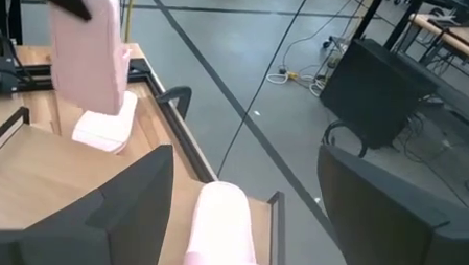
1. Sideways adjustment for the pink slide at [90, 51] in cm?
17.2 cm left to line up with the pink slide at [90, 51].
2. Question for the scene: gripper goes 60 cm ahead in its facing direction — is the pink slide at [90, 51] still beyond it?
No
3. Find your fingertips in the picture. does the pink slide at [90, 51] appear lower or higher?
The pink slide at [90, 51] is higher in the picture.
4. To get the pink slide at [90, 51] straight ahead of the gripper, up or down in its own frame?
To aim directly at the pink slide at [90, 51], the end effector must shift, in its own frame, down.
